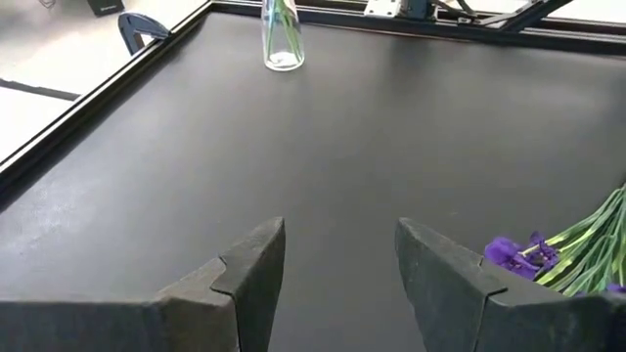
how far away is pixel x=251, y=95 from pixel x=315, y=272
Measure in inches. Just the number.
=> 10.1
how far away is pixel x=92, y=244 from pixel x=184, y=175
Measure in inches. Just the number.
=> 4.0
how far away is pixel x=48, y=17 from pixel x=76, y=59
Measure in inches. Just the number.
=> 36.6
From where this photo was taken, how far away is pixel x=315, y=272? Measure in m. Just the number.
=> 0.254
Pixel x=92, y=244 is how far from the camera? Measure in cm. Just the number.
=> 27.7
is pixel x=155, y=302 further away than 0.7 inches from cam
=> Yes.
